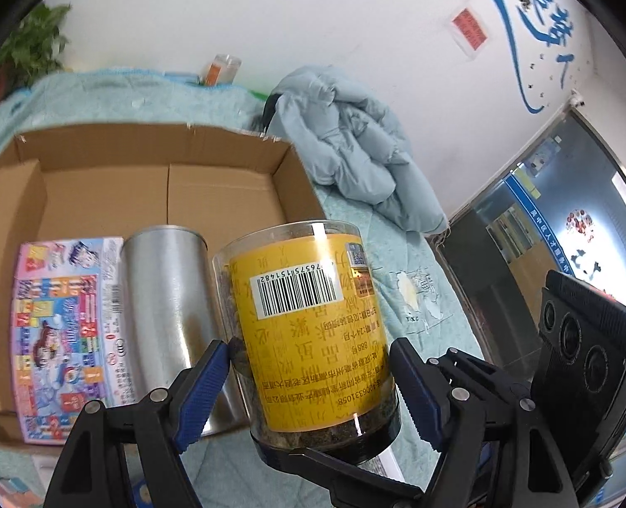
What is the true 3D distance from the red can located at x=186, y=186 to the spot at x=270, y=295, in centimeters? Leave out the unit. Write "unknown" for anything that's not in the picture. unknown
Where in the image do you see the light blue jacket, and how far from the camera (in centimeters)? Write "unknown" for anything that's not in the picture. x=351, y=151, 46.7 centimetres
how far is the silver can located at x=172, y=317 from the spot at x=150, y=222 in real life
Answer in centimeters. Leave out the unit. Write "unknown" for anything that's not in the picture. 16.9
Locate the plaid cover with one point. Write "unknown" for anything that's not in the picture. unknown
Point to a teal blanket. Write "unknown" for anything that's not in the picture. x=418, y=313
